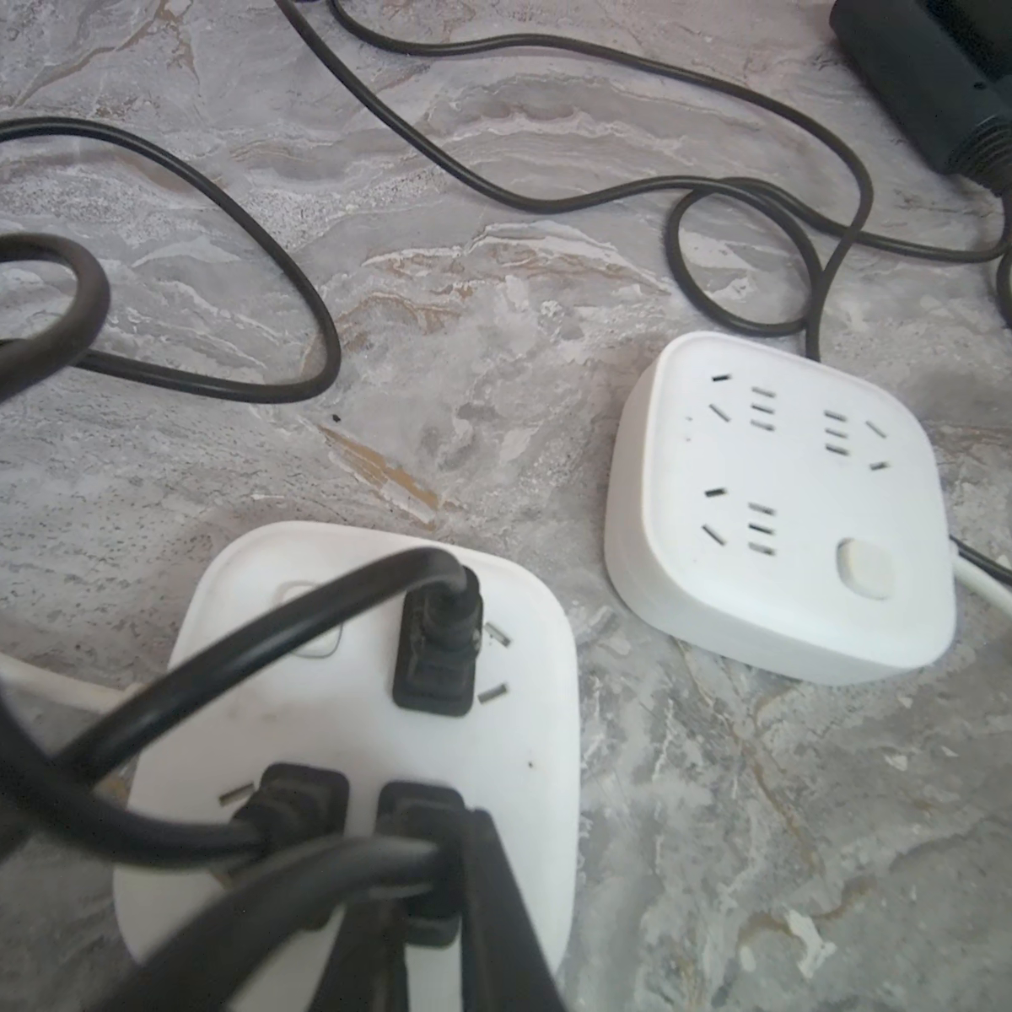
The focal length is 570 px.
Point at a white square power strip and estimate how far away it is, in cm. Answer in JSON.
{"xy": [777, 524], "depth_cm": 16.1}
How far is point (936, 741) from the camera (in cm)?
17.4
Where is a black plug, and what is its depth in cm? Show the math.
Position in the image: (440, 676)
Edge pixels: (400, 634), (479, 645)
Size in the image = sqrt((479 - 400)^2 + (645 - 634)^2) = 80 px
Actual size: about 1.8 cm
Depth = focal length * actual size / size in the image = 570 * 1.8 / 80 = 12.8 cm
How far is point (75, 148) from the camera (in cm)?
22.1
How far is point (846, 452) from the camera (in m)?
0.175
